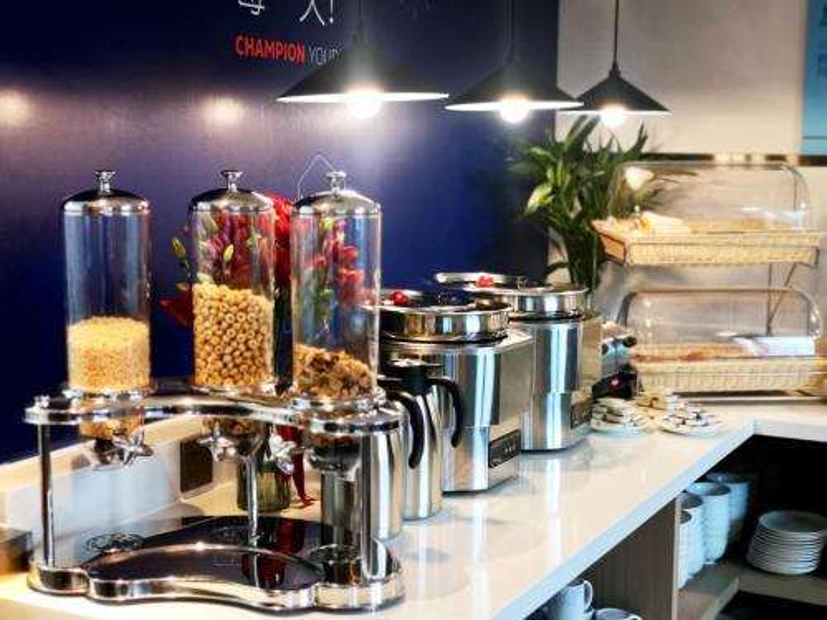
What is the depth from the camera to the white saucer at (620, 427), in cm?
288.5
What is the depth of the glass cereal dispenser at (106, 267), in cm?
183.3
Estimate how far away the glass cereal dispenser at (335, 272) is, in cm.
187.9
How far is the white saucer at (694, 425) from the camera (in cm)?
289.1
